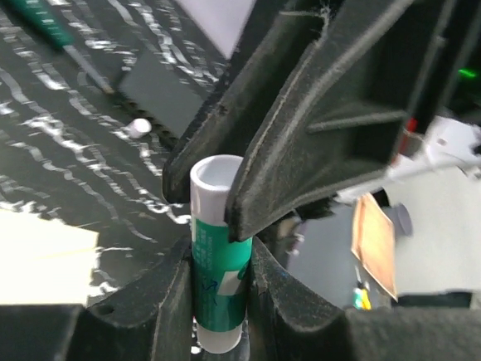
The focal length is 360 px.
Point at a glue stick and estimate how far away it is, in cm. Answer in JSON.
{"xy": [219, 251], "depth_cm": 10.6}
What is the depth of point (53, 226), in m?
0.366
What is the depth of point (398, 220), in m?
2.621
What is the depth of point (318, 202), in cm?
53.3
